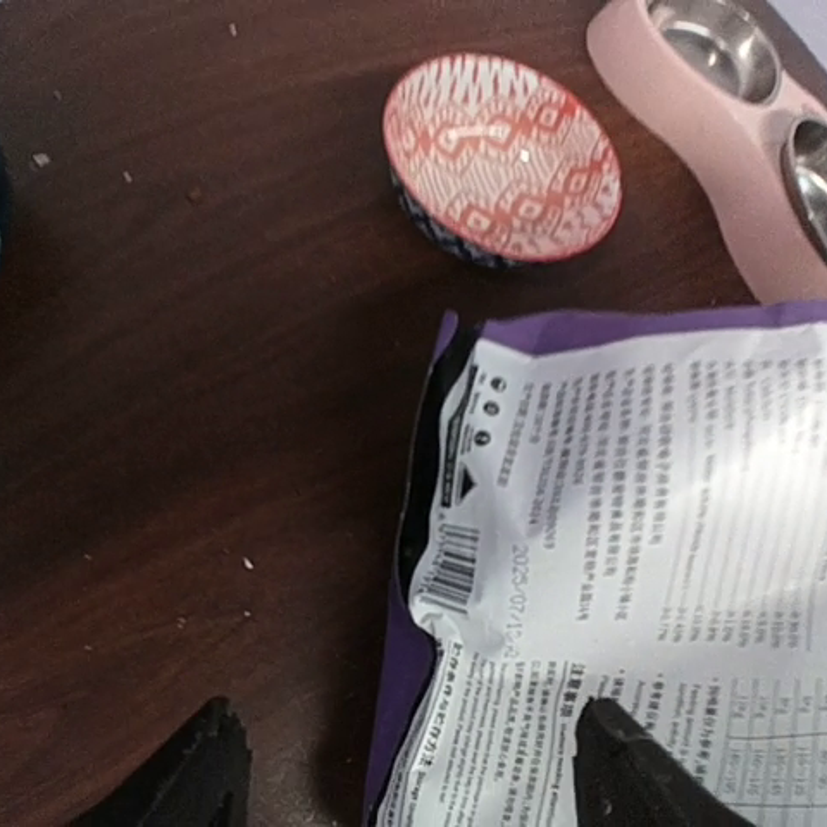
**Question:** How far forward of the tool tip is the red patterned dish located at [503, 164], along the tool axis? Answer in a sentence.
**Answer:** In the pointing direction, the distance still to close between the jaws and the red patterned dish located at [503, 164] is 10 in.

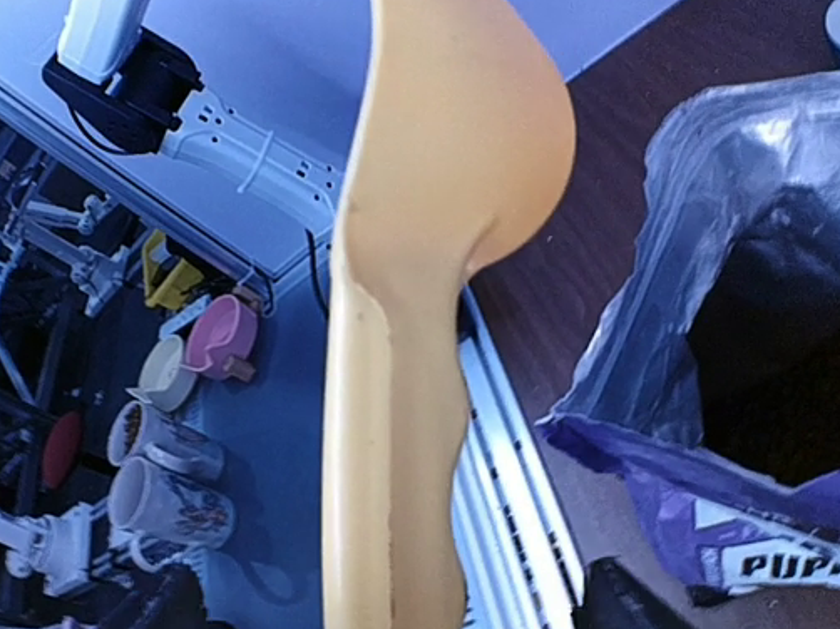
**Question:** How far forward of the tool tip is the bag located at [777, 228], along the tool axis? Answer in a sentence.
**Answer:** In the pointing direction, the distance still to close between the jaws and the bag located at [777, 228] is 4 in.

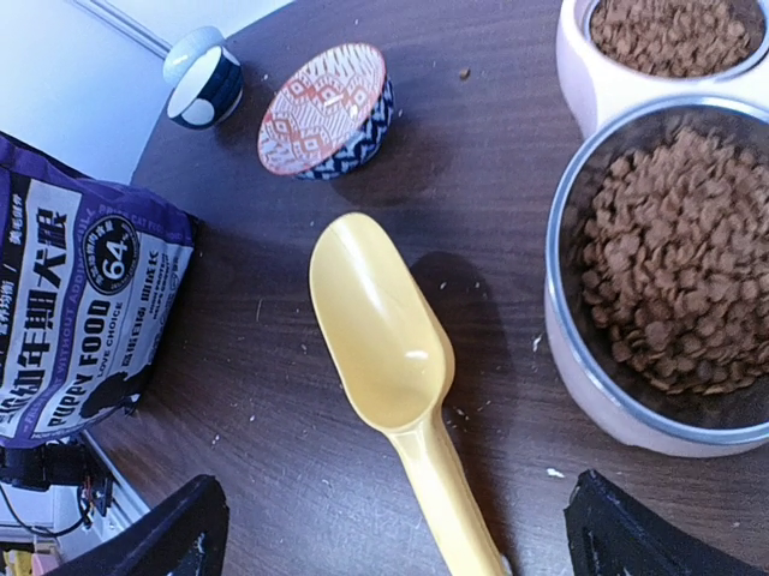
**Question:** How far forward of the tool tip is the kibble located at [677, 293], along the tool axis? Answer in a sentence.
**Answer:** In the pointing direction, the distance still to close between the jaws and the kibble located at [677, 293] is 2 in.

